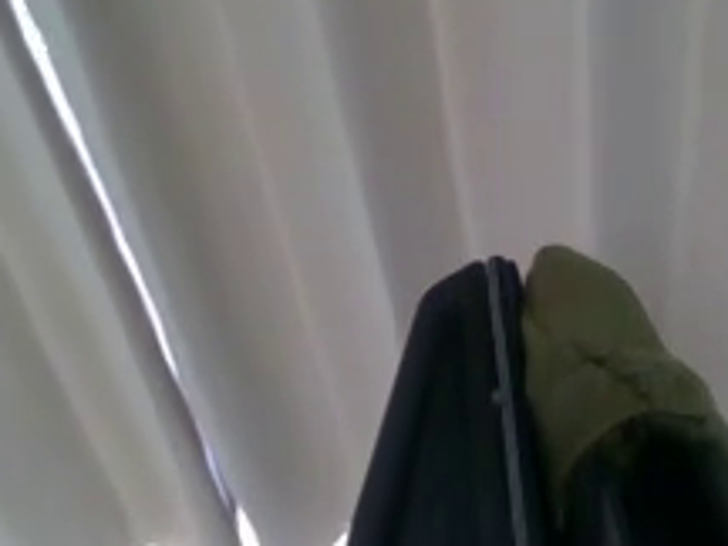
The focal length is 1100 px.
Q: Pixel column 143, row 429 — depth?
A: 1037 millimeters
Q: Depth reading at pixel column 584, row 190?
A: 859 millimeters
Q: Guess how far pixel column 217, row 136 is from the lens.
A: 841 millimeters
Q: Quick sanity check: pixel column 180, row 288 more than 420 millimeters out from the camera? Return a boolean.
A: true
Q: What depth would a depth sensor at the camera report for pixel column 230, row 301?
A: 949 millimeters
